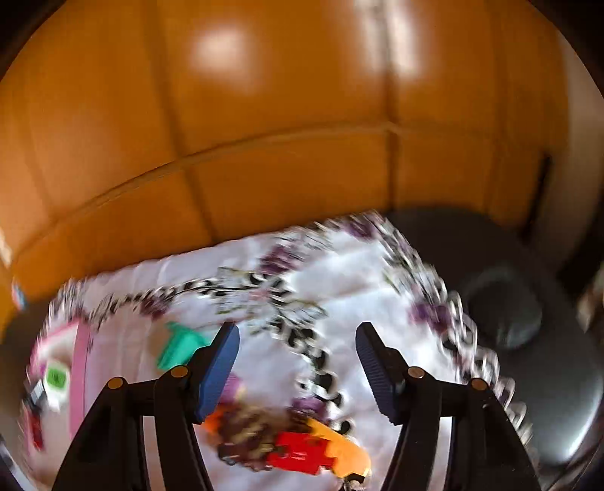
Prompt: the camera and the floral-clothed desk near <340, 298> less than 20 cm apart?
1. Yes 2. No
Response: 2.

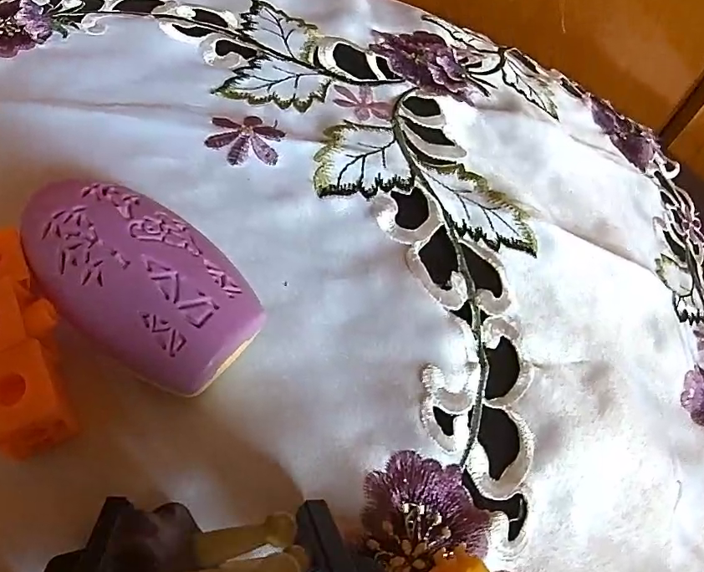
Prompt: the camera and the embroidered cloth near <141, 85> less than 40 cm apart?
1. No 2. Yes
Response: 2.

